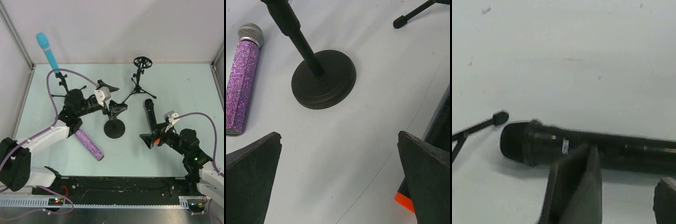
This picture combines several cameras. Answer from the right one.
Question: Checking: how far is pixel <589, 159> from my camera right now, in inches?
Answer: 6.1 in

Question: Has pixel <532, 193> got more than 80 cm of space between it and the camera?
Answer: no

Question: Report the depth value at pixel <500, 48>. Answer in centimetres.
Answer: 58.8 cm

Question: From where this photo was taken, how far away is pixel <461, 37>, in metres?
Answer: 0.625 m

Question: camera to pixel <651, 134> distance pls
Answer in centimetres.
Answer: 43.5 cm

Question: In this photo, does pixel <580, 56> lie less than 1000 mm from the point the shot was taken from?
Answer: yes

